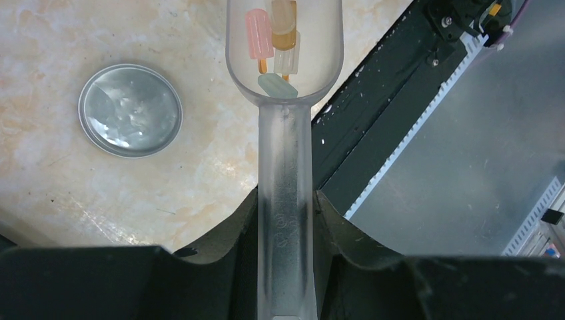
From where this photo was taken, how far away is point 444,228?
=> 0.47 metres
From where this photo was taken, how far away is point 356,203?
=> 0.39 metres
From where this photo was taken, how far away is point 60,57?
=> 0.24 metres
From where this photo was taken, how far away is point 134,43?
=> 0.26 metres
